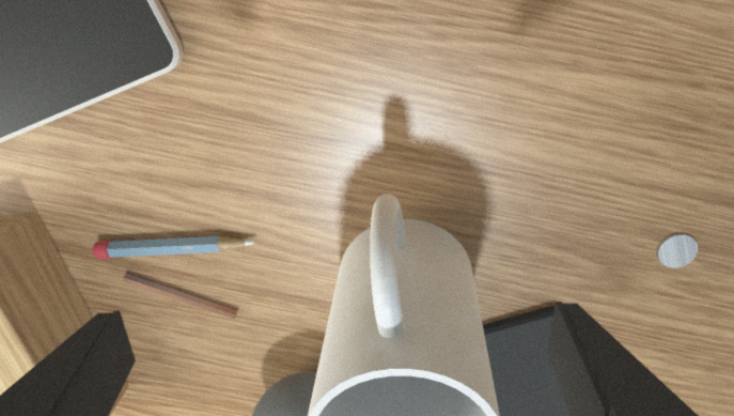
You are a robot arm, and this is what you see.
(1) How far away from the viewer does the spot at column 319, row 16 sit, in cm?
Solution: 25.0 cm from the camera.
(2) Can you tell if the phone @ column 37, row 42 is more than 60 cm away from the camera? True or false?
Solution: false
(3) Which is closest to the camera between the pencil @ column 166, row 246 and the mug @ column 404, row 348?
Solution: The mug is nearer the lens.
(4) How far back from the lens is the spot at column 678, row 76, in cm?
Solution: The camera is 25.0 cm from the spot at column 678, row 76.
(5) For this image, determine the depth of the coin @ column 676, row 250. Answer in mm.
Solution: Estimated at 286 mm.
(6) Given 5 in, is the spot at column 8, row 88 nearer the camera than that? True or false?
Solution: false
